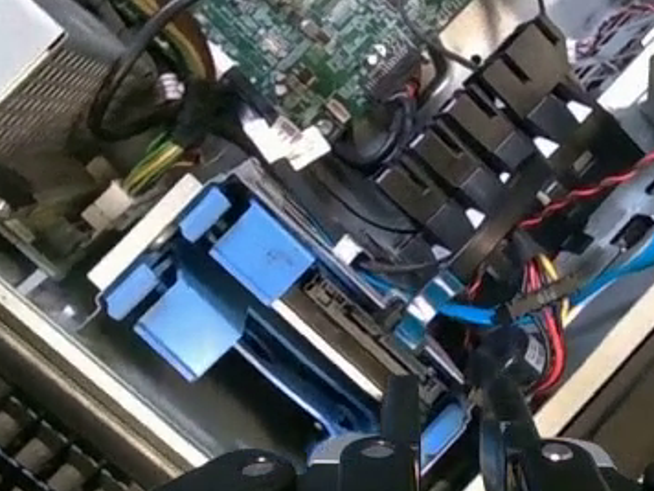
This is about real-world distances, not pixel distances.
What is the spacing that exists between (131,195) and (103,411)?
0.16m

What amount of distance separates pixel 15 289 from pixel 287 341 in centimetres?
9.6

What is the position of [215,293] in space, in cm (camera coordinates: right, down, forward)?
(-3.7, 1.6, 24.7)

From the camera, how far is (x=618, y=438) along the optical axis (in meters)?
0.23

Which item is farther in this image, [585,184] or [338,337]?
[585,184]

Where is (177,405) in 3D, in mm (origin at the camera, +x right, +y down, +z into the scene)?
(-49, 52, 247)

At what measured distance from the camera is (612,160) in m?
0.29

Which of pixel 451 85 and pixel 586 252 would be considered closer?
pixel 586 252

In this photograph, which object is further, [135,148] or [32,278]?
[135,148]

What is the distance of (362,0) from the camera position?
0.35 m

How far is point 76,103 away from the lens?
0.28 m

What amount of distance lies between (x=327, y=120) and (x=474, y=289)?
124 millimetres

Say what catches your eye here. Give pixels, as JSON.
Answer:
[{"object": "disk", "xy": [221, 280]}]

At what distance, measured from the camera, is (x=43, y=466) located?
363 mm

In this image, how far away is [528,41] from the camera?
0.941 ft

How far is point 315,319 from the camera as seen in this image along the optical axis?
0.782ft

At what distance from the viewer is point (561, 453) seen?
11.0cm

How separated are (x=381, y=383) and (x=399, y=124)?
153 millimetres
